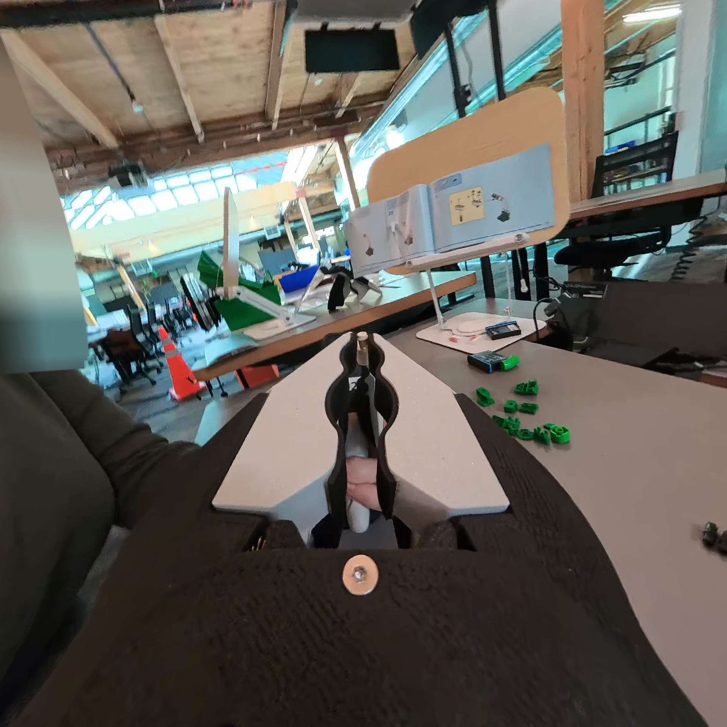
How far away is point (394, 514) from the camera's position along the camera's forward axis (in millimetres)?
75

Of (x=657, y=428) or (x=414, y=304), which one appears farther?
(x=414, y=304)

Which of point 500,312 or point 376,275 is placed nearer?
point 500,312

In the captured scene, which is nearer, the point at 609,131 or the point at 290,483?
the point at 290,483

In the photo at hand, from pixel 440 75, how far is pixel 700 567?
636.1 centimetres

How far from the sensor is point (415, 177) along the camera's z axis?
0.57m

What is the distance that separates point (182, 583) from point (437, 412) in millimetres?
68

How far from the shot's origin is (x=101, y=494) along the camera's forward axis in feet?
0.94

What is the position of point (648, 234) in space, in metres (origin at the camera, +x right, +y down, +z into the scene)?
(1.909, -0.864, 2.043)

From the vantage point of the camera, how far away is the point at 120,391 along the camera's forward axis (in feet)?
13.13

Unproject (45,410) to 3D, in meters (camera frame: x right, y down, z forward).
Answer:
(-0.288, 0.043, 0.276)

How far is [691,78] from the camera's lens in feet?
8.21

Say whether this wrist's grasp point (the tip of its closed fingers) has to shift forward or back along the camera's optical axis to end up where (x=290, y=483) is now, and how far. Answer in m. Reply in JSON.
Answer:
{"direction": "back", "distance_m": 0.084}

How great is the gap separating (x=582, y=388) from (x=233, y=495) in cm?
41.9

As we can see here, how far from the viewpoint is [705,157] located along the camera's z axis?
2.62 m

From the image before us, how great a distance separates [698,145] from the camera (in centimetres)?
258.4

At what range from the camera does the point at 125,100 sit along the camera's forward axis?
4.00 meters

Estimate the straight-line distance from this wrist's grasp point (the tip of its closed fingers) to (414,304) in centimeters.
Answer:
66.0

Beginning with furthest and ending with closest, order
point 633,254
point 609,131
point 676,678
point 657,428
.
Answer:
1. point 609,131
2. point 633,254
3. point 657,428
4. point 676,678

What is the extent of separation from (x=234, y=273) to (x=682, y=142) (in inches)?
159.34

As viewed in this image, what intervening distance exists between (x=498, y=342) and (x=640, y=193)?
175.9 centimetres

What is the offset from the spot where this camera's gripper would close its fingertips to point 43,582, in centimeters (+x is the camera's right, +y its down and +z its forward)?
(-22.3, 16.6, 5.9)

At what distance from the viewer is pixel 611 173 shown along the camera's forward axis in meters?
2.20

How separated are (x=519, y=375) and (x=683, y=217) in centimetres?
152.1

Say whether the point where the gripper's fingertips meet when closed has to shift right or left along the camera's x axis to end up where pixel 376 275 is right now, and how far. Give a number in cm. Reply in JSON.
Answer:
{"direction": "right", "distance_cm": 5.7}

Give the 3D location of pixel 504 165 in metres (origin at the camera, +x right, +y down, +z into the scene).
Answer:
(0.234, -0.329, 0.507)

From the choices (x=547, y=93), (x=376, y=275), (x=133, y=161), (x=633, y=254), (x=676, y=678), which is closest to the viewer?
(x=676, y=678)
